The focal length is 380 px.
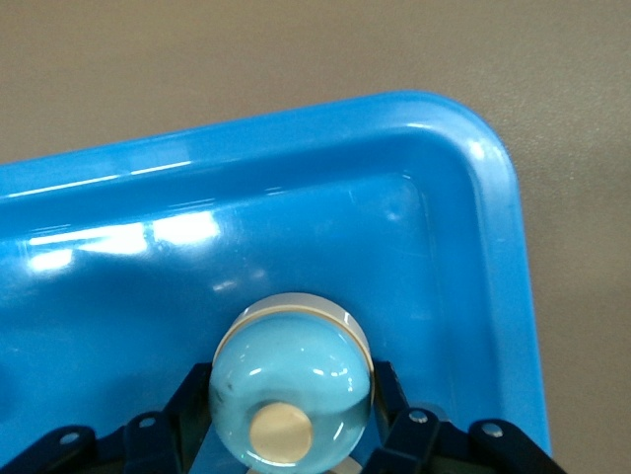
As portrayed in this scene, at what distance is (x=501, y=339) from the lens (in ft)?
0.418

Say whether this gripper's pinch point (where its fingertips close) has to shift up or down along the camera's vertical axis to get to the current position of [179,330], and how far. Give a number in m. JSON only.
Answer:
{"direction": "up", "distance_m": 0.020}

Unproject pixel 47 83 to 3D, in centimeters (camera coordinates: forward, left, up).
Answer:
(16.8, 12.0, 6.9)

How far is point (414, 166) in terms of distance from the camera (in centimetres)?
14.4

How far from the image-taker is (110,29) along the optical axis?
16.4cm

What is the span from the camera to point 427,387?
0.514 feet

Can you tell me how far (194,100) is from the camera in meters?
0.163

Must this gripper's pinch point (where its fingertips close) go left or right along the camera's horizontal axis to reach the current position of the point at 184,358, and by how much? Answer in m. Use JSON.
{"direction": "left", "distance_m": 0.048}

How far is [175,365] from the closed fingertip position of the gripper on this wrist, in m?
0.052

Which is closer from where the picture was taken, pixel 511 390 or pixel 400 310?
pixel 511 390

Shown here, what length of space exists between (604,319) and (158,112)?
205mm

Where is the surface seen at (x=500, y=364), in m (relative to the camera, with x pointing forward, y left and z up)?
(0.128, -0.062, -0.043)

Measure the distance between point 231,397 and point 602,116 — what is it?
6.82 inches

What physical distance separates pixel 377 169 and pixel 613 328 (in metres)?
0.115

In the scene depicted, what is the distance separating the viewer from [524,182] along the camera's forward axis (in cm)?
15.2

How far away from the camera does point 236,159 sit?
0.424 feet

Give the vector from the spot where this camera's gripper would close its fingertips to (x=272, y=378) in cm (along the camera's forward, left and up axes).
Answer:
(-4.3, 0.3, 1.5)

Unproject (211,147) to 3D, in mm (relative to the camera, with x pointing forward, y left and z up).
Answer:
(128, 36, 30)

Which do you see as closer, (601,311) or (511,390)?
(511,390)

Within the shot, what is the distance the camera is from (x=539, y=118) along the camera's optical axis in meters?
0.150

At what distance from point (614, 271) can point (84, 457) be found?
19.3 cm

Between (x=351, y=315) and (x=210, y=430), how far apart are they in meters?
0.082

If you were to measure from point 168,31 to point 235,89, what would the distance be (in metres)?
0.039

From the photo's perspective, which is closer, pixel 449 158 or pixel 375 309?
pixel 449 158

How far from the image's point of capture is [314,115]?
0.408ft
